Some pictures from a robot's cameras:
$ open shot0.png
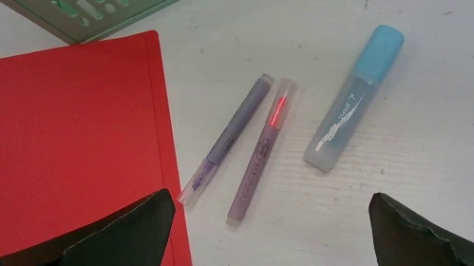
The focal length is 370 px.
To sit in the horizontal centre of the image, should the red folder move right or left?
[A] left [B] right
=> [B]
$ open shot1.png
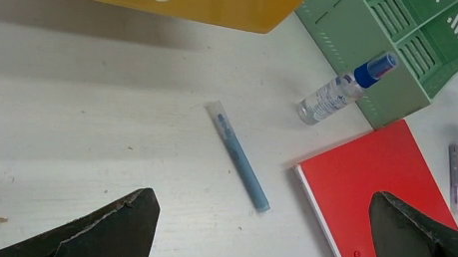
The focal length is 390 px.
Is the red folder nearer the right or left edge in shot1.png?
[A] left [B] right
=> [B]
